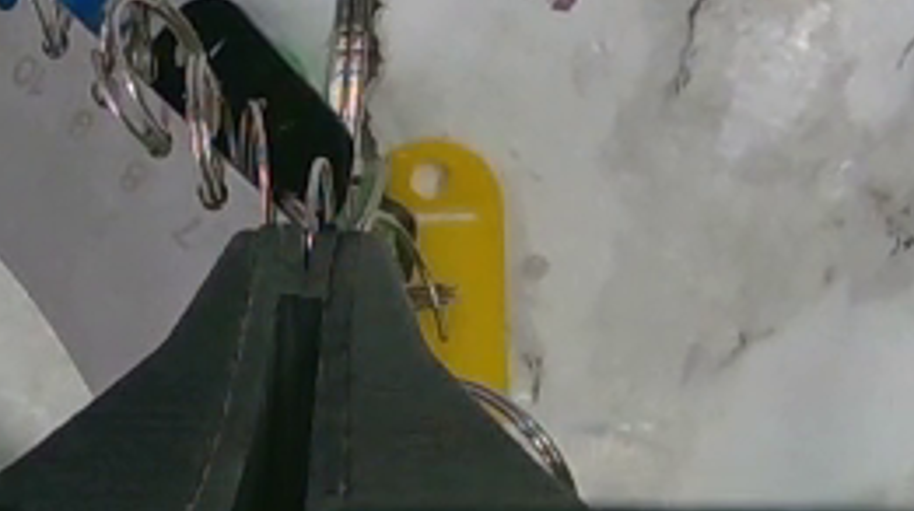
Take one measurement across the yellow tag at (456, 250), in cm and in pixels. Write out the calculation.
Physical size: about 3.6 cm
Opposite edges: (435, 142), (482, 379)
Apparent size = sqrt((482 - 435)^2 + (379 - 142)^2) = 242 px
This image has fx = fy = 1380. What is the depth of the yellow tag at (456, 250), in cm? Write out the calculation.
Distance from the camera = focal length * physical size / apparent size = 1380 * 3.6 / 242 = 20.5 cm
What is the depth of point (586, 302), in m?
0.211
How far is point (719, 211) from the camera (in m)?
0.212
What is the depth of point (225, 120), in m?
0.176
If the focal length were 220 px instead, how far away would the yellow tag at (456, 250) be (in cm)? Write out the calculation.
Distance from the camera = focal length * physical size / apparent size = 220 * 3.6 / 242 = 3.3 cm
